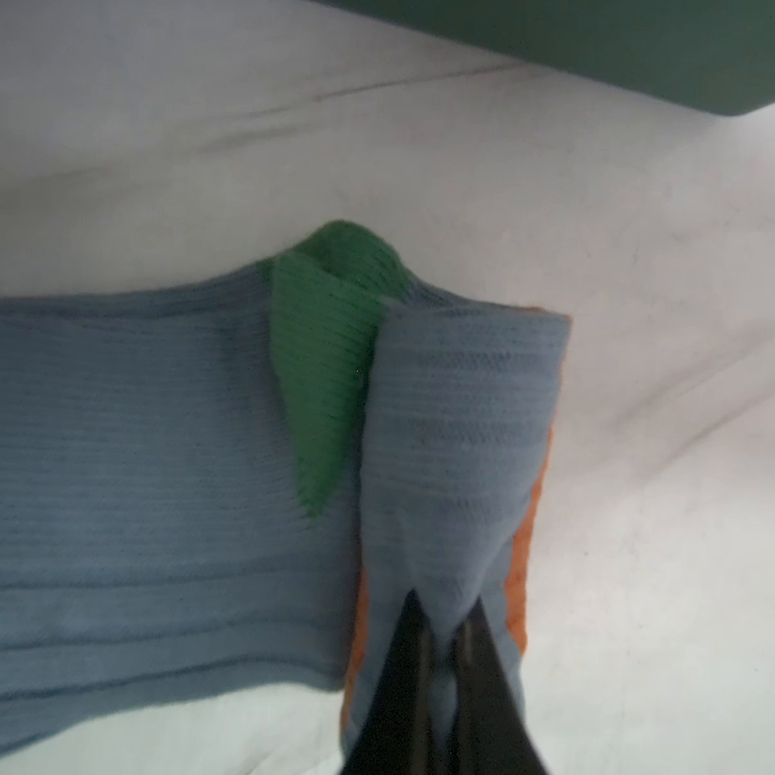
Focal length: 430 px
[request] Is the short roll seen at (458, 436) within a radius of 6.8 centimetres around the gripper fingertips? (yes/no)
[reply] yes
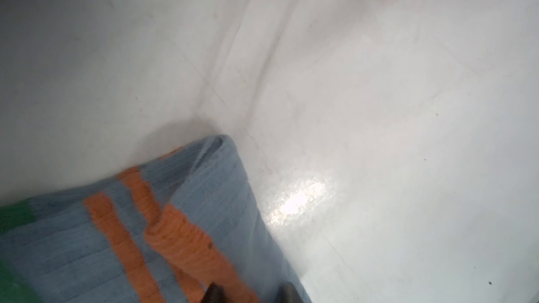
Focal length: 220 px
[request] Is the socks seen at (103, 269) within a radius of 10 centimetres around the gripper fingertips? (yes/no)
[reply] yes
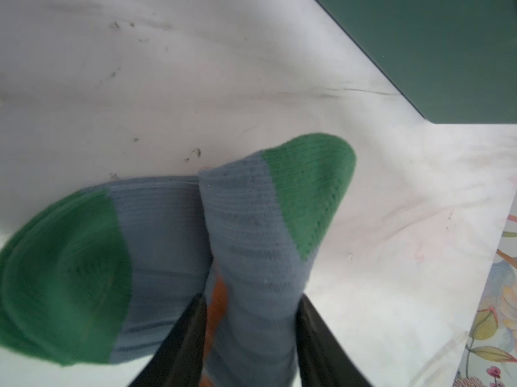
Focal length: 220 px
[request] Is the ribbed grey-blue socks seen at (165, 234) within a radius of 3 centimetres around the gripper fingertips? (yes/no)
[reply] no
